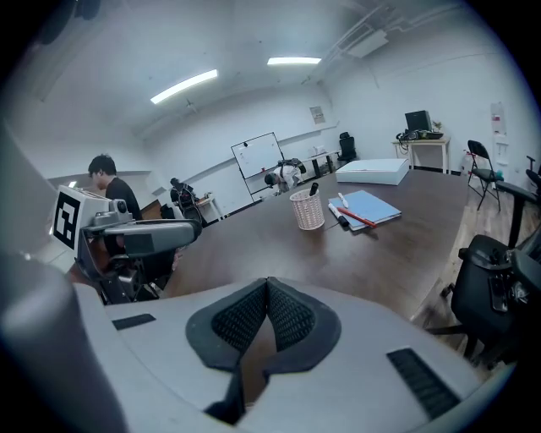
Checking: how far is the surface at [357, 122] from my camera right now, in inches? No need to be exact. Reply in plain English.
The distance from the camera to the surface at [357, 122] is 108 in.
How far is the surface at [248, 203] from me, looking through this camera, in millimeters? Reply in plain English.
In camera coordinates, the surface at [248, 203] has a depth of 3621 mm.
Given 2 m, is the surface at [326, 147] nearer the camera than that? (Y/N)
N
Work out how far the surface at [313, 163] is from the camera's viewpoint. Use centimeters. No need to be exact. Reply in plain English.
Relative to the camera, the surface at [313, 163] sits at a depth of 314 cm.
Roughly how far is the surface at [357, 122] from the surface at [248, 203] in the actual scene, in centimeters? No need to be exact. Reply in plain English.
A straight line from the surface at [357, 122] to the surface at [248, 203] would be 402 cm long.
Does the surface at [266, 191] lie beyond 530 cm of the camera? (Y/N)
N
